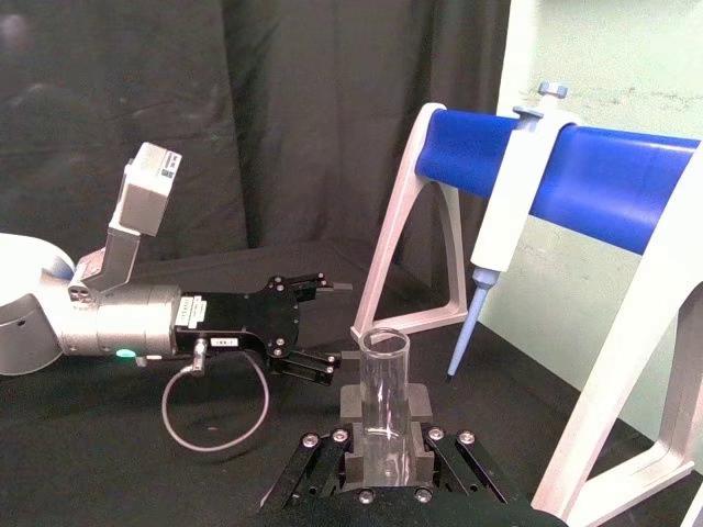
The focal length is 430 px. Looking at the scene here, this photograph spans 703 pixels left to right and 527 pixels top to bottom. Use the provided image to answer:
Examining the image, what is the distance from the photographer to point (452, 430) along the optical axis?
1.317 ft

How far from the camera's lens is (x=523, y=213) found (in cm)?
31.5

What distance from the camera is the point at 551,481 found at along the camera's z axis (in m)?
0.290

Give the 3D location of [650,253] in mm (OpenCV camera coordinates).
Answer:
(169, -6, 241)

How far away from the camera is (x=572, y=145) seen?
0.300m

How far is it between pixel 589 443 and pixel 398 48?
0.678m

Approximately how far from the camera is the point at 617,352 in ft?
0.833

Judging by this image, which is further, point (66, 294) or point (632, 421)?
point (632, 421)

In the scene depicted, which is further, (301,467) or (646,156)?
(646,156)

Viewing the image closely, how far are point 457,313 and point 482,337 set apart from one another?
4.9 centimetres

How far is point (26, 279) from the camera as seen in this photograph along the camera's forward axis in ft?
0.991

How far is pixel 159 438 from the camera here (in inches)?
14.88

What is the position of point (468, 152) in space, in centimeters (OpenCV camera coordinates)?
(10.8, -10.3, 39.4)

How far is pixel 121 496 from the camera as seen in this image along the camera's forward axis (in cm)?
32.5

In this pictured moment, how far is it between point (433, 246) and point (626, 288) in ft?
1.192

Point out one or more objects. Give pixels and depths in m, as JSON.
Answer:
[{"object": "test tube", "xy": [385, 401], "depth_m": 0.145}]

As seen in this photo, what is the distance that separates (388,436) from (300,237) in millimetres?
708

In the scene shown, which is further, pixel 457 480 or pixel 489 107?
pixel 489 107
